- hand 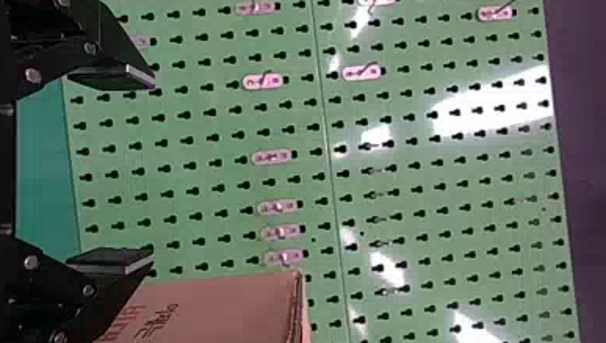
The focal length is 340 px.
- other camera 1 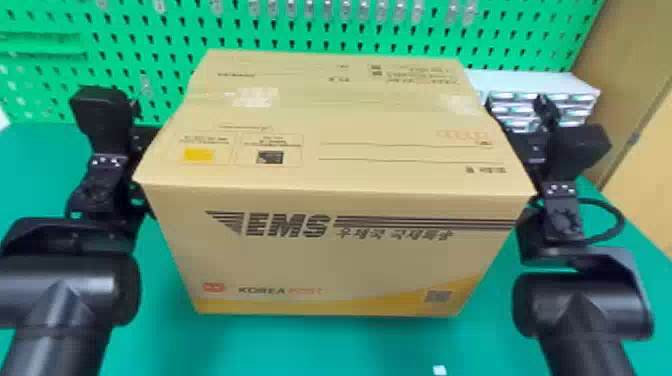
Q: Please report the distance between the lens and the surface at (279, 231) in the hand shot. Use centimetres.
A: 66.1 cm
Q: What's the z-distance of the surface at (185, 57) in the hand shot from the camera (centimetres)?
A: 64.1 cm
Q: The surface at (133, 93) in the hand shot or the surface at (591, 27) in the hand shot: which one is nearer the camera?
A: the surface at (133, 93) in the hand shot
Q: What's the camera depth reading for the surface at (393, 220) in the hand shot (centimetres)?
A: 68.0 cm
